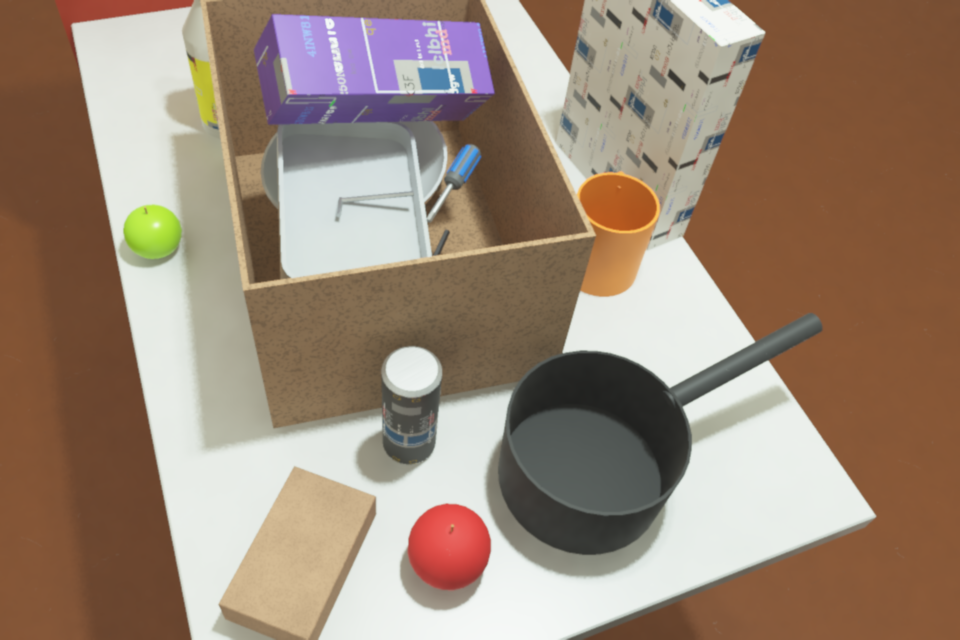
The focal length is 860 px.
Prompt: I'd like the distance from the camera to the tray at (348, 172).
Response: 868 mm

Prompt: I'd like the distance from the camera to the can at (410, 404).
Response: 746 mm

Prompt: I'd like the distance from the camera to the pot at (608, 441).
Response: 871 mm

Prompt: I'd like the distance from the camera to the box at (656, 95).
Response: 918 mm

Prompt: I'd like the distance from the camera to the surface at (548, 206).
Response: 838 mm

